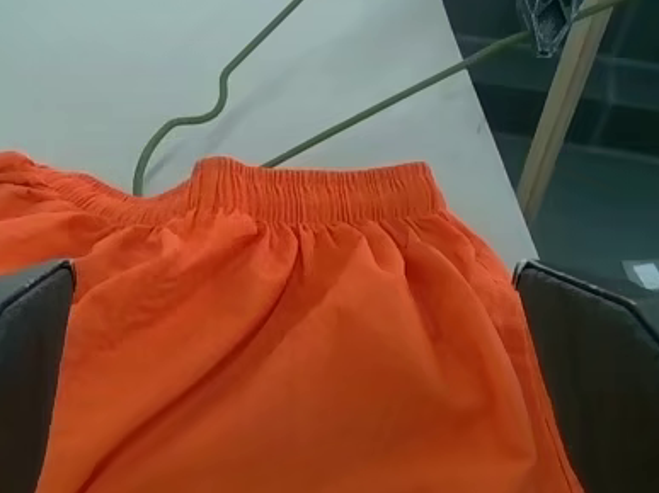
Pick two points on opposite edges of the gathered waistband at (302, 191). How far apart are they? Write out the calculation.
True size ≈ 18.8 cm
Opposite edges: (53, 191), (438, 191)
Apparent size = 438 - 53 = 385 px
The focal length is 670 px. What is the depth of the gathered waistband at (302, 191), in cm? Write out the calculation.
Distance = focal length * true size / apparent size = 670 * 18.8 / 385 = 32.7 cm
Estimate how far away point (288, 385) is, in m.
0.251
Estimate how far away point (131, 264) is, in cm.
29.4
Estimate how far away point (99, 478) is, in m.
0.239
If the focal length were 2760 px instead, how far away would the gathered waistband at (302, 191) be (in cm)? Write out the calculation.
Distance = focal length * true size / apparent size = 2760 * 18.8 / 385 = 134.8 cm
